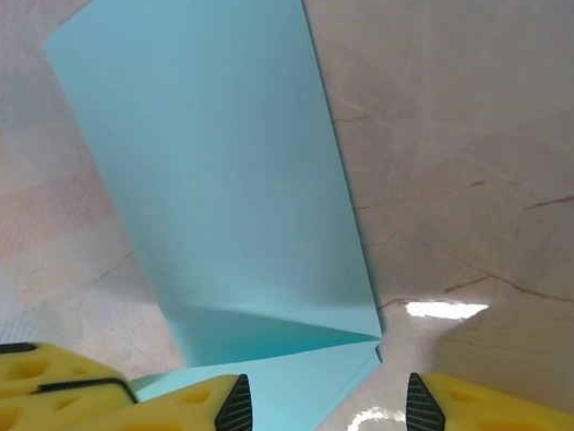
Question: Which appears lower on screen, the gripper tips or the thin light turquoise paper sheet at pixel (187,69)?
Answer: The gripper tips are lower in the shot.

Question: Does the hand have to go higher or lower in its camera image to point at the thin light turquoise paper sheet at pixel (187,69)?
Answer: It has to go up to point at the thin light turquoise paper sheet at pixel (187,69).

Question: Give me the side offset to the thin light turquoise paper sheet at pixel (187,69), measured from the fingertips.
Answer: My estimate is 1.4 inches left.

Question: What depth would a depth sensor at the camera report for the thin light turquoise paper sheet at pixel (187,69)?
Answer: About 4.1 inches from the camera.

